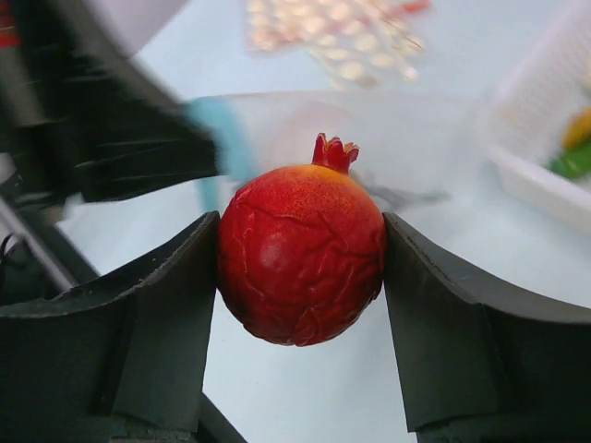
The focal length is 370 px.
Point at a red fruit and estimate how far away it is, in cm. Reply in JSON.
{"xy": [302, 237], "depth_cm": 11.4}
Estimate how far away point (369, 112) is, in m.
0.47
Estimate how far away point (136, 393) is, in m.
0.08
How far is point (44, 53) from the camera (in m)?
0.14
